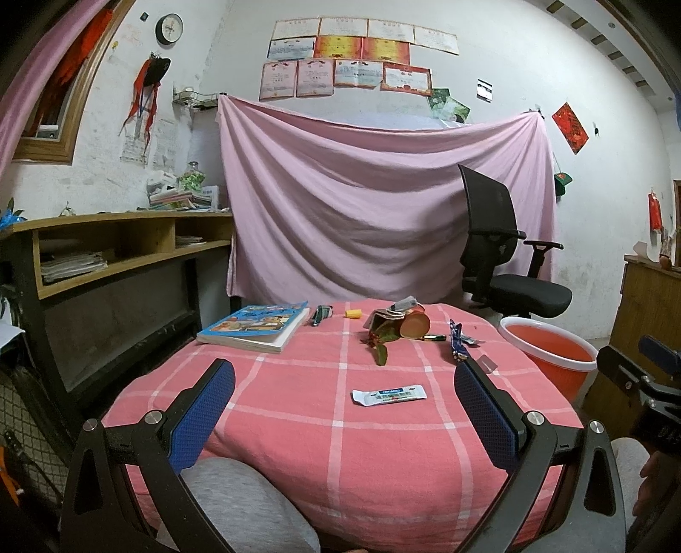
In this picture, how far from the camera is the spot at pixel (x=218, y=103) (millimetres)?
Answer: About 993mm.
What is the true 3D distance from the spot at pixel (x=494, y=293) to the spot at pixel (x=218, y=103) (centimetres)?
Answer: About 154.9cm.
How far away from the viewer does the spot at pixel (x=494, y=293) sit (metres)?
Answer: About 0.832m.
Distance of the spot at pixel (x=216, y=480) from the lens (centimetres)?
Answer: About 13.8cm.
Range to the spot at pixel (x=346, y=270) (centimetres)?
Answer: About 123.0cm.
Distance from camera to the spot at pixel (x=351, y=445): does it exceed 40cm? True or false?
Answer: False.
